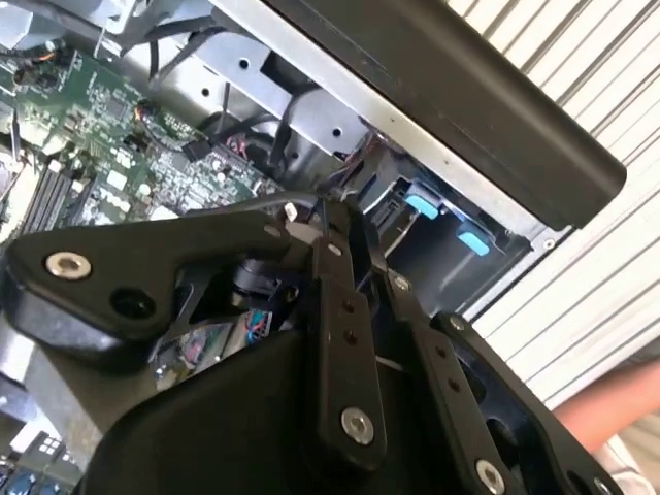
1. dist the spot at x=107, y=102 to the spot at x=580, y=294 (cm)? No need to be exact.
Approximately 44 cm.
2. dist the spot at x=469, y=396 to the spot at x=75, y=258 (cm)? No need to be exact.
Approximately 8 cm.
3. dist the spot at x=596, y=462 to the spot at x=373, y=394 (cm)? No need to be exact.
Approximately 5 cm.
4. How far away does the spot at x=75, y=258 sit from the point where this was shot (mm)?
Approximately 69 mm.
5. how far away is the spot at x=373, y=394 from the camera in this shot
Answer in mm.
Approximately 72 mm.
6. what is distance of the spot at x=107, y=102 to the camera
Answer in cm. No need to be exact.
Approximately 30 cm.
